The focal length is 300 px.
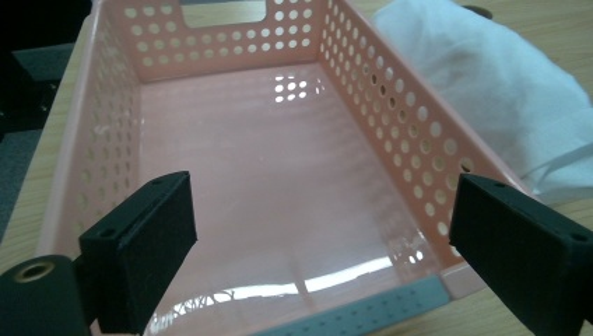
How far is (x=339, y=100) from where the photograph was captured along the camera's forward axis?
1.001ft

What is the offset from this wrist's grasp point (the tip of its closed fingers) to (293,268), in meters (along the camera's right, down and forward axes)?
(-0.012, 0.058, 0.084)

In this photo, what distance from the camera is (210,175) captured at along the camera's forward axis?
24.1cm

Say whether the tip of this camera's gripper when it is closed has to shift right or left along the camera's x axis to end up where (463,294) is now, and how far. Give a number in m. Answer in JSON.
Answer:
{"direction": "right", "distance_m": 0.053}

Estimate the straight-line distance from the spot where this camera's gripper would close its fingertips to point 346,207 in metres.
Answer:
0.119

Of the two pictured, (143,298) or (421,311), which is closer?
(143,298)

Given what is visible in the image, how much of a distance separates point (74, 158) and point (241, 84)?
0.194 m

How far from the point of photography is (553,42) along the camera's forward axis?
406mm

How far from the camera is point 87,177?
155mm

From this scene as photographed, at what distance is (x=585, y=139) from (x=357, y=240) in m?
0.150

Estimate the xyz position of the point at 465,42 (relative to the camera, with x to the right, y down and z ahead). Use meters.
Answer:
(0.134, -0.100, 0.240)

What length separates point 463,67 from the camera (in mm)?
237

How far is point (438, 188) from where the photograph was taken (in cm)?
19.4

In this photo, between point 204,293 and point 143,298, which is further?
point 204,293

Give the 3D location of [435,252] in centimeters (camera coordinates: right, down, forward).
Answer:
(9.5, 5.7, 20.6)

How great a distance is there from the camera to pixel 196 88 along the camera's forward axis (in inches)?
12.09

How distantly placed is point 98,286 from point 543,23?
1.980ft

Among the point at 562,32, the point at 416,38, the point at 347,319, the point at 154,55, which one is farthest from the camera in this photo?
the point at 562,32

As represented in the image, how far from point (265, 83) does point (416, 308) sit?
26.3cm

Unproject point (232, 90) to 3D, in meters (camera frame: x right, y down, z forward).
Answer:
(-0.065, -0.079, 0.309)

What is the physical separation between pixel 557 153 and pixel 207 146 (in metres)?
0.247

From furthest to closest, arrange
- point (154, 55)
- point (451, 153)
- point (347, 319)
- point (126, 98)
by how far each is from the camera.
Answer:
point (154, 55)
point (126, 98)
point (451, 153)
point (347, 319)

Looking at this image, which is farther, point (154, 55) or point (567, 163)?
point (154, 55)

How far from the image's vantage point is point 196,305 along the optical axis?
182 mm

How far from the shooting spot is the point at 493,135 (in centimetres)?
20.8

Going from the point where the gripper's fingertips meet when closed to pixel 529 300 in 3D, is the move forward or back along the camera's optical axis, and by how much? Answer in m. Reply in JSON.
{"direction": "back", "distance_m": 0.046}

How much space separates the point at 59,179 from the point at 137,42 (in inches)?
7.74
